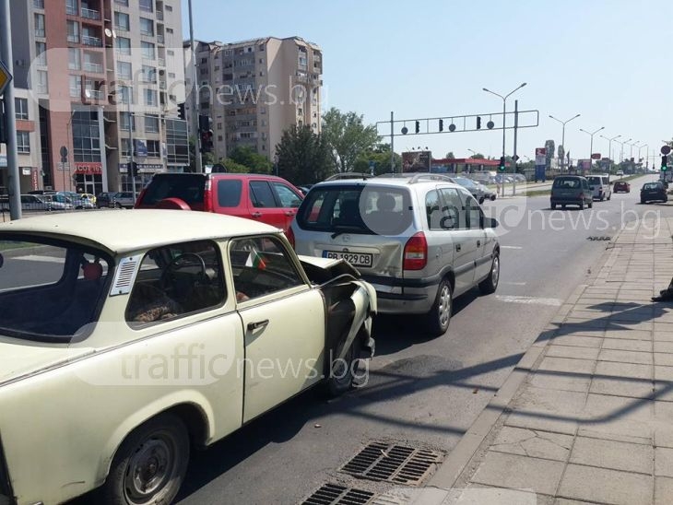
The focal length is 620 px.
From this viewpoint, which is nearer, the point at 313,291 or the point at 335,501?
the point at 335,501

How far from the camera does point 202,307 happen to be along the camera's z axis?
3.58 meters

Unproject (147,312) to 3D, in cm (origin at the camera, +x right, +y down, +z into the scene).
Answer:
(-99, 32, 327)

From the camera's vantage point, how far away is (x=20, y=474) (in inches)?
99.0

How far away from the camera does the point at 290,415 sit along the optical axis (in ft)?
15.8

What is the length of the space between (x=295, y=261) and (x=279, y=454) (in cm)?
131

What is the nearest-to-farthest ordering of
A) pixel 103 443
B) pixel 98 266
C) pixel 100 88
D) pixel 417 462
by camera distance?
1. pixel 103 443
2. pixel 98 266
3. pixel 417 462
4. pixel 100 88

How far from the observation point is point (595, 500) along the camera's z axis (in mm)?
3383

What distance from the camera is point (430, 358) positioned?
6258mm

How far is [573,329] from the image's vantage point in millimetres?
7047

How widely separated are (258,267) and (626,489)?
2549mm

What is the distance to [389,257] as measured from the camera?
650 centimetres

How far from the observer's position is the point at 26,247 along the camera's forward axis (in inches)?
126

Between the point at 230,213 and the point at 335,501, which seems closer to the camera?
the point at 335,501

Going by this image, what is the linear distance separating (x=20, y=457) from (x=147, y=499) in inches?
35.2

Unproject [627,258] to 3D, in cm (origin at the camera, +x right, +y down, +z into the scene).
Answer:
(626, 13, 1346)

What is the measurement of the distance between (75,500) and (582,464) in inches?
114

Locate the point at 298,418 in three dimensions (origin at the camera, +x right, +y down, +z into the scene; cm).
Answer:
(-29, 126, 473)

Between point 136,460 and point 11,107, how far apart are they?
11920mm

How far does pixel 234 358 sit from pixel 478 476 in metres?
1.59

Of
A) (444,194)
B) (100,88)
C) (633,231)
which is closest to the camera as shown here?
(444,194)

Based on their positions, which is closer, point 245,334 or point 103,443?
point 103,443

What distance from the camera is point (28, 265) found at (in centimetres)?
380
